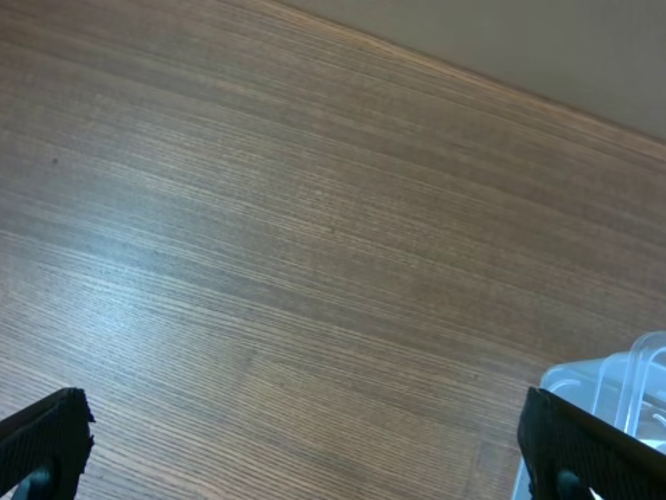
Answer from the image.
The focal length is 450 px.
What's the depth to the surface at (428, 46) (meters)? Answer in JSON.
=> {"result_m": 0.39}
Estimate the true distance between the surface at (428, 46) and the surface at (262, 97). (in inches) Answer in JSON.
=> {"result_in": 6}
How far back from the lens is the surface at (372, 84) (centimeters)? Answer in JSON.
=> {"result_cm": 38}
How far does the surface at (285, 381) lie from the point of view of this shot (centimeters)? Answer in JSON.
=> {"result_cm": 30}
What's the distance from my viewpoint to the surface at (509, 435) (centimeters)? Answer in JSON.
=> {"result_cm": 31}
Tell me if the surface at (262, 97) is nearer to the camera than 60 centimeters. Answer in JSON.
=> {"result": true}
